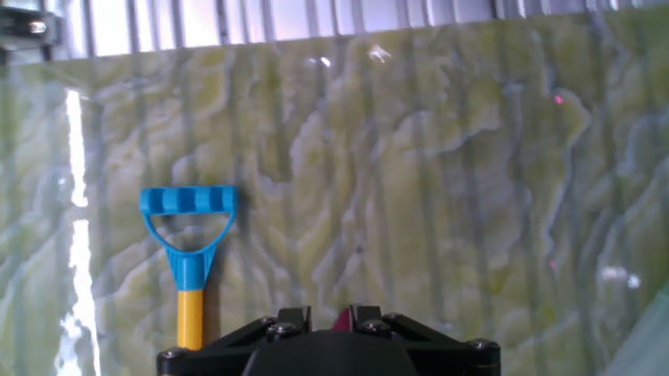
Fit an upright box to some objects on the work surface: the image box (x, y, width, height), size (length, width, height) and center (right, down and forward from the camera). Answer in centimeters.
- blue and yellow toy shovel: [139, 186, 98, 164], [13.2, 7.5, 2.5], [-12.9, 5.9, 39.4] cm

